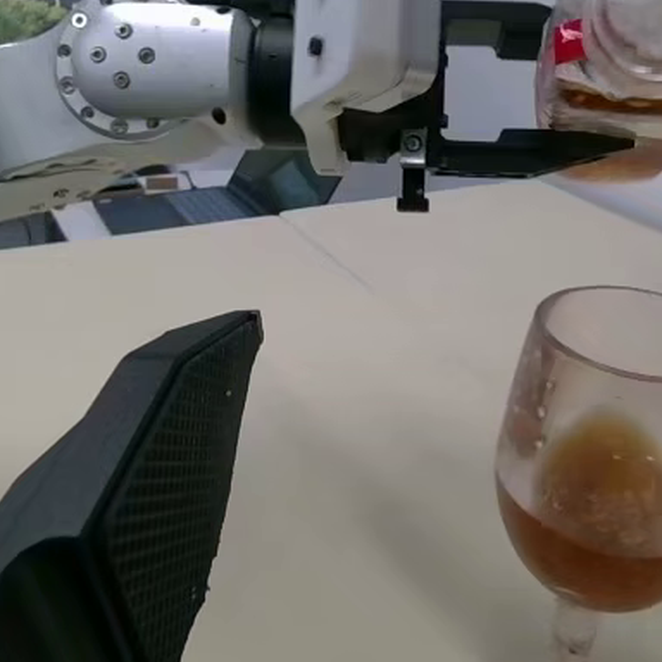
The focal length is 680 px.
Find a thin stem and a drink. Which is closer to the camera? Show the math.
Thin stem: pixel (574, 633), depth ≈ 24.6 cm
Drink: pixel (597, 533), depth ≈ 19.8 cm
Comparison: 19.8 < 24.6
Answer: drink
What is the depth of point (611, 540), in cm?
19.7
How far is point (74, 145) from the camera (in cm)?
23.5
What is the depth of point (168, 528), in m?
0.068
